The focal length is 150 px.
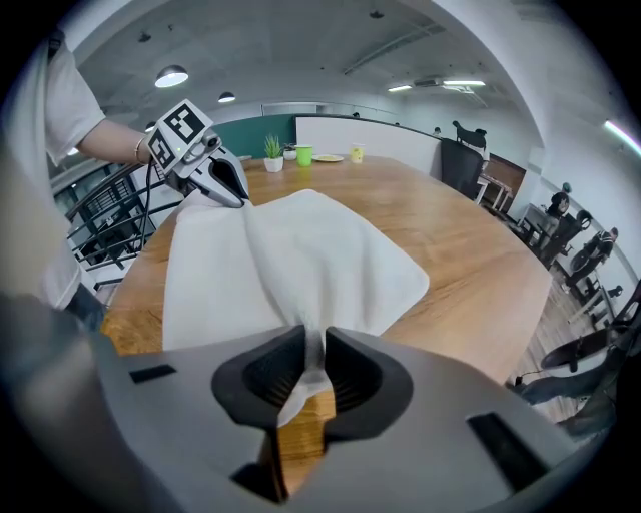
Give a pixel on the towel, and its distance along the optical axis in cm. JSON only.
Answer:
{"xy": [301, 250], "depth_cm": 18.0}

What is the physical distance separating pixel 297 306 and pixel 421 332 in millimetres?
124

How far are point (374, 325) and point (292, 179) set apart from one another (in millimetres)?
422

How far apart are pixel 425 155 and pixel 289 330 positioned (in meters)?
1.329

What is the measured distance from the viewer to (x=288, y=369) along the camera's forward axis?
76 mm

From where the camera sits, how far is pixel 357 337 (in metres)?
0.085

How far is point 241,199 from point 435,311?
0.329 meters

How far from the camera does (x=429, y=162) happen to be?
2.906 ft

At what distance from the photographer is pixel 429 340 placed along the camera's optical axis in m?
0.115

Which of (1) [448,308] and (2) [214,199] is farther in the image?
(2) [214,199]

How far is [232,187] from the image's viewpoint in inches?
9.89

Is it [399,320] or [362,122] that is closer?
[399,320]

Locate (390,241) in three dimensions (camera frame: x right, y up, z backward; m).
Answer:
(0.104, 0.017, -0.209)

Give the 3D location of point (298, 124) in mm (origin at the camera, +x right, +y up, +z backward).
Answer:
(-103, 652, -624)

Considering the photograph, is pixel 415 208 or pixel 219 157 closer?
pixel 219 157

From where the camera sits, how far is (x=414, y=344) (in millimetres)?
115

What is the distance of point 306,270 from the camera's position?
162mm

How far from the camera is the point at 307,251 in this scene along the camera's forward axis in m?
0.179
